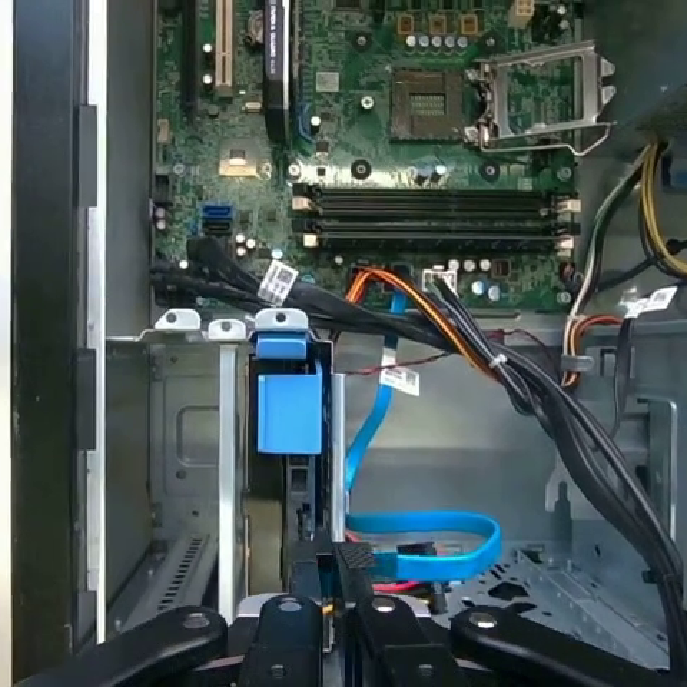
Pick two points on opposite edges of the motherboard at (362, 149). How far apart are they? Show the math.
Physical size ~ 24.2 cm
Edge pixels: (156, 143), (574, 157)
Size in pixels = sqrt((574 - 156)**2 + (157 - 143)**2) = 418 px
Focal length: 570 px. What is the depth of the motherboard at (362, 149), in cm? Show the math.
Distance = focal length * physical size / size in pixels = 570 * 24.2 / 418 = 33.0 cm
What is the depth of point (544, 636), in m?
0.107
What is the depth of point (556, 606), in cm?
27.8
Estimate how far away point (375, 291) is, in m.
0.322
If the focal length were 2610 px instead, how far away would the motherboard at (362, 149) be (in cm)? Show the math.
Distance = focal length * physical size / size in pixels = 2610 * 24.2 / 418 = 151.1 cm
